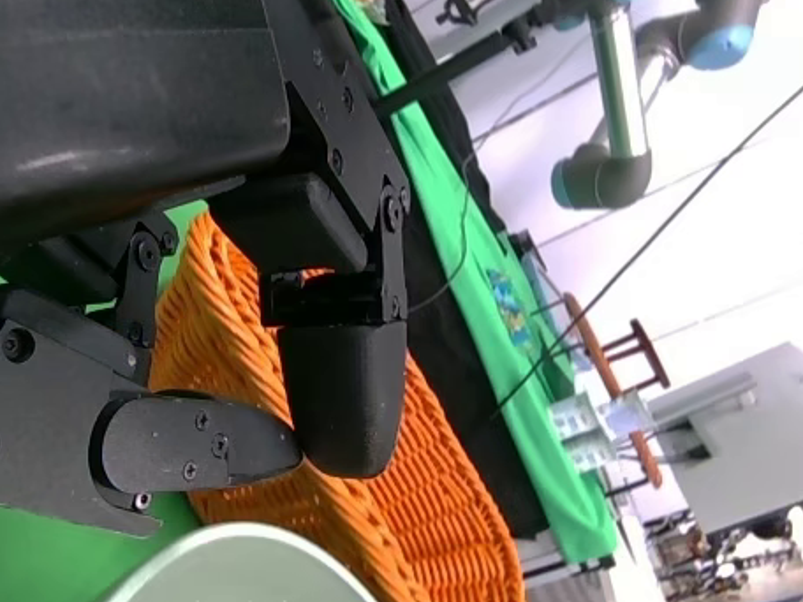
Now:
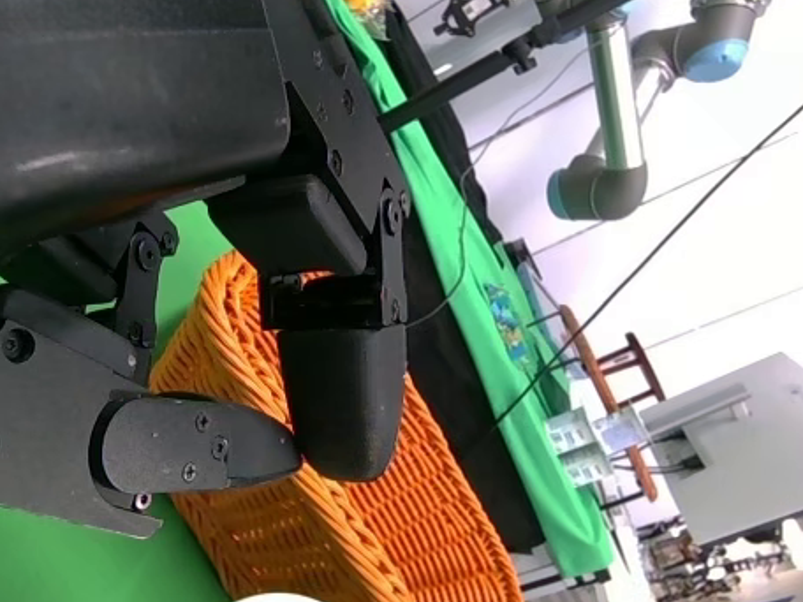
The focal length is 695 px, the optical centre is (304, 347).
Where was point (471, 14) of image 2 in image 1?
[473, 3]
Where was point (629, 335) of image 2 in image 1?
[634, 322]
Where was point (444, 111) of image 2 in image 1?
[445, 95]
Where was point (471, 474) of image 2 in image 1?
[474, 458]
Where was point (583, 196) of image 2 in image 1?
[587, 184]
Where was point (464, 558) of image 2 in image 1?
[461, 529]
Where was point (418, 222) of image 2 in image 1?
[419, 206]
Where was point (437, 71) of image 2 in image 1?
[438, 57]
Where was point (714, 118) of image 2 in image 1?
[719, 107]
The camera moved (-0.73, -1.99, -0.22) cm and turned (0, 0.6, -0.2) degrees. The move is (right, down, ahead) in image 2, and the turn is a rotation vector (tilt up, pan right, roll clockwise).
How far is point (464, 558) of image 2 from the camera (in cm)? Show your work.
In image 1: (461, 529)
Lens distortion: small
Without the rotation = (461, 529) rotated by (0, -0.6, 0.2) degrees = (453, 529)
Disparity in y = 529 − 558 = -29 px
Pixels from centre = 529 − 347 = 182 px
Depth = (focal length × move down − pixels from centre × move ahead) ÷ disparity = (695 × (-1.99) − 182 × (-0.22)) ÷ (-29) = (-1383.05 − (-40.04)) ÷ (-29) = -1343.01 ÷ (-29) = 46.3 cm
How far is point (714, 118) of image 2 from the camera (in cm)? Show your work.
In image 1: (719, 107)
Lens distortion: small
Without the rotation = (719, 107) rotated by (0, -0.6, 0.2) degrees = (710, 110)
Disparity in y = 110 − 118 = -8 px, too small to triangulate
Depth by eye ≈ 157.8 cm
